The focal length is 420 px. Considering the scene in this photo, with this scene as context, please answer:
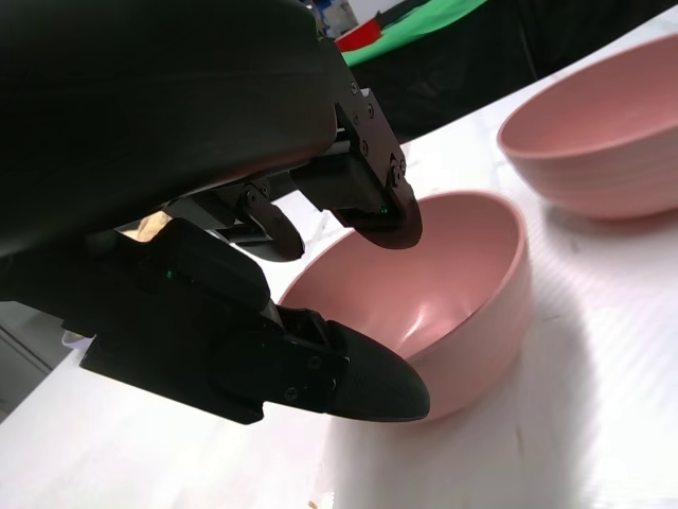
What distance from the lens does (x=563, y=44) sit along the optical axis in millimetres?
734

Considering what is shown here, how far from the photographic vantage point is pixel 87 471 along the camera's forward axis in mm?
294

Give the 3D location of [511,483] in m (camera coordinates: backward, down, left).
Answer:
(-0.139, 0.076, -0.055)

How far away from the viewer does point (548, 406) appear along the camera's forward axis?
6.04 inches

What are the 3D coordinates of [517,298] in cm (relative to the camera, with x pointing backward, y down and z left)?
(-14.8, 1.5, -6.1)

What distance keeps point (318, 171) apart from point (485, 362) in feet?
0.29

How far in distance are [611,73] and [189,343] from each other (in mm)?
260

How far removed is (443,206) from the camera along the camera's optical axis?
21.7cm

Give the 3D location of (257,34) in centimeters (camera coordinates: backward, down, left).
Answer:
(-6.9, -3.7, 1.4)

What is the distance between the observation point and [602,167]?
172 mm

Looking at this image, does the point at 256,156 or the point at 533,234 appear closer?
the point at 256,156

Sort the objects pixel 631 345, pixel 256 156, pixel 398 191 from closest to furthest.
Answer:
pixel 256 156 < pixel 398 191 < pixel 631 345

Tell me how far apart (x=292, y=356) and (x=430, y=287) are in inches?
6.17

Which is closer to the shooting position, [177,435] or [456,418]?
[456,418]

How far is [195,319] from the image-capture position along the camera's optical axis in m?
0.08

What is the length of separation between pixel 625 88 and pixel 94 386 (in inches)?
19.98

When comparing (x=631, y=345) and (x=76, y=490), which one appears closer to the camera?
(x=631, y=345)

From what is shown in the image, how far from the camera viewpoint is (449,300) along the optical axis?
9.09 inches

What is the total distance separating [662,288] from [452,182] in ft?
0.69

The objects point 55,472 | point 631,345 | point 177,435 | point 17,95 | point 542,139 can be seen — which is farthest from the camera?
point 55,472

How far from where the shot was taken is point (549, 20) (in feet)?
2.38

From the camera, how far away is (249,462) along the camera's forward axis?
0.700 ft

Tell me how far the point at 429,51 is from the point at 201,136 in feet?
2.86
